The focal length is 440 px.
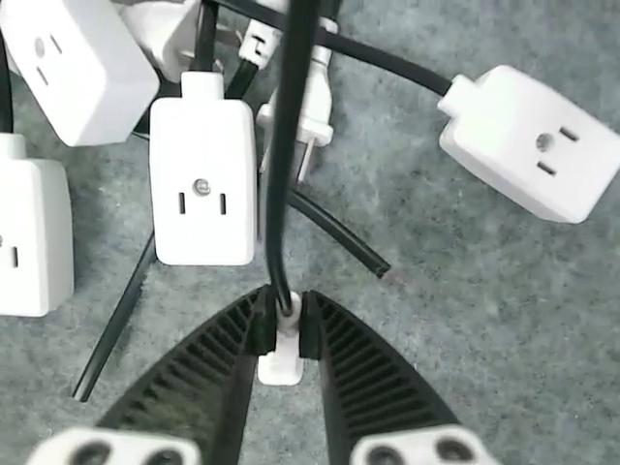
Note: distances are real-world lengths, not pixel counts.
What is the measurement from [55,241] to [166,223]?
39mm

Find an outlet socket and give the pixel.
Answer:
[203, 194]

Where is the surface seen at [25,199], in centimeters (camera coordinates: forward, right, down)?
(13.2, -8.9, -1.0)

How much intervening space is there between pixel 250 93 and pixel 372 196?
0.06m

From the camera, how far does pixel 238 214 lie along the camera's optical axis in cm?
13.3

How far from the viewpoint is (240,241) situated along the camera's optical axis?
135 mm

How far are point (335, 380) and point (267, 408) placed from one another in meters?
0.08

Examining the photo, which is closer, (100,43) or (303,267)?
(100,43)

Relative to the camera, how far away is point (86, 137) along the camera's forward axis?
4.91 inches

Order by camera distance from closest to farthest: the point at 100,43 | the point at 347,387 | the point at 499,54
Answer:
the point at 347,387 < the point at 100,43 < the point at 499,54

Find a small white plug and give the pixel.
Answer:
(281, 366)

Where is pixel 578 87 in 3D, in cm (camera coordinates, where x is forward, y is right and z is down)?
(15.2, 9.0, -5.0)

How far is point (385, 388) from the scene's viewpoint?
91mm

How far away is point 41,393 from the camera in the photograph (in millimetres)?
164

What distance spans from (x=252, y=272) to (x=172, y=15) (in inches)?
3.42

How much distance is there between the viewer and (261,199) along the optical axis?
14.6 centimetres

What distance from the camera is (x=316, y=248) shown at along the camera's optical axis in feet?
0.52

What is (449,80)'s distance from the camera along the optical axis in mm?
140

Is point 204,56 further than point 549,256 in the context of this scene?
No
